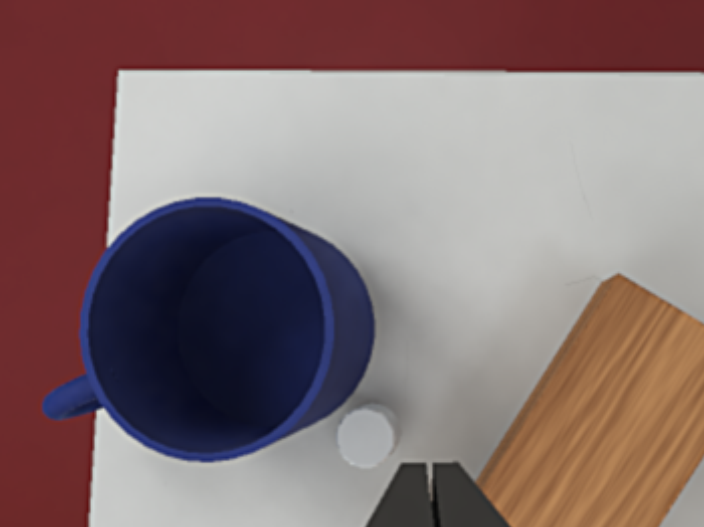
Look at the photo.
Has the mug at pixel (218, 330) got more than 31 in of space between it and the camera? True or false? false
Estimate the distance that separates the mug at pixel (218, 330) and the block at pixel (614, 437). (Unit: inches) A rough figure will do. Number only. 7
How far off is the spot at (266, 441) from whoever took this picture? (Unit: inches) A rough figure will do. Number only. 13
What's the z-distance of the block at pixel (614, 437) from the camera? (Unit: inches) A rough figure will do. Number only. 13
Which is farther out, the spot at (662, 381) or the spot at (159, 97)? spot at (159, 97)
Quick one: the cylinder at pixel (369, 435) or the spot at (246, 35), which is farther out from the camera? spot at (246, 35)
